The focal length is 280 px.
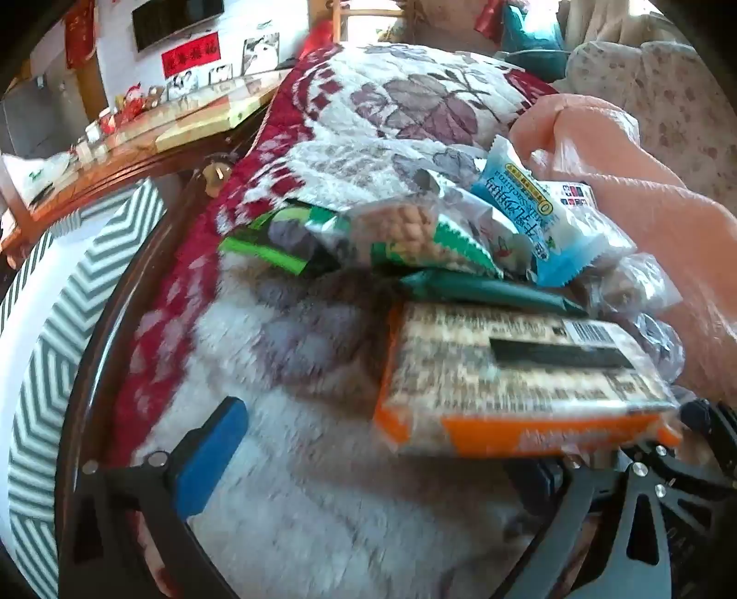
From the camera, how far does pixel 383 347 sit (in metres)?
0.114

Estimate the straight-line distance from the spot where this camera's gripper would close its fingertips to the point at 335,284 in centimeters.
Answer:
5.5

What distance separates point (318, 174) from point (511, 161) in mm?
154

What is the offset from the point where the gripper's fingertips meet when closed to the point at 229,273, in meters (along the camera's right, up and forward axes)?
(-0.080, 0.061, 0.023)

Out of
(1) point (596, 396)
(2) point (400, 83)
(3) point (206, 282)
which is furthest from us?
(2) point (400, 83)

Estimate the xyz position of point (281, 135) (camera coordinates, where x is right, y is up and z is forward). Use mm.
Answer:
(-109, 240, 303)

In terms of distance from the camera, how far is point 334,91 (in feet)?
0.967

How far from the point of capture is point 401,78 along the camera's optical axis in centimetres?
28.7

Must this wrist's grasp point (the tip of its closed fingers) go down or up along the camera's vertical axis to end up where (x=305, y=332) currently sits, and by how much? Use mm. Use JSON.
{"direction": "up", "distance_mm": 29}

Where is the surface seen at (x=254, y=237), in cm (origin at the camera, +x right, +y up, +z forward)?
(-5.3, 3.9, 12.6)

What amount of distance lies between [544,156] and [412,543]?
0.349 metres

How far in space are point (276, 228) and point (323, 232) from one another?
0.026 m

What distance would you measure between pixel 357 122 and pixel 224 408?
366mm

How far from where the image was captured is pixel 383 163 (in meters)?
0.226

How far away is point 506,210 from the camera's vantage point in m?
0.127

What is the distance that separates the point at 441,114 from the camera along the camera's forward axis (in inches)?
11.72

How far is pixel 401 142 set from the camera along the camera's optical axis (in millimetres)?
253

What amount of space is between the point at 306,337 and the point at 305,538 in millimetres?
83

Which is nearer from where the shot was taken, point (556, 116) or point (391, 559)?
point (391, 559)

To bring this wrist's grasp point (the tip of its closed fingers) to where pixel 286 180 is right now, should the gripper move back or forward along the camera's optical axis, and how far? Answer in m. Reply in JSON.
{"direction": "forward", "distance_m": 0.080}

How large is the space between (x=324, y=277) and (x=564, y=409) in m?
0.122

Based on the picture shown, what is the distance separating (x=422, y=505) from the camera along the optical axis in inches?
3.40

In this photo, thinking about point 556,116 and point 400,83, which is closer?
point 556,116

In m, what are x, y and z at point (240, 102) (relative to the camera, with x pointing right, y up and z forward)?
(-0.242, 0.419, 0.392)

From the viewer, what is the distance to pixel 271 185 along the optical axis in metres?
0.210

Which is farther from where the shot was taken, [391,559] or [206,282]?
[206,282]

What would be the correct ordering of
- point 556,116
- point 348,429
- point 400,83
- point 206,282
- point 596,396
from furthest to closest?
1. point 400,83
2. point 556,116
3. point 206,282
4. point 348,429
5. point 596,396
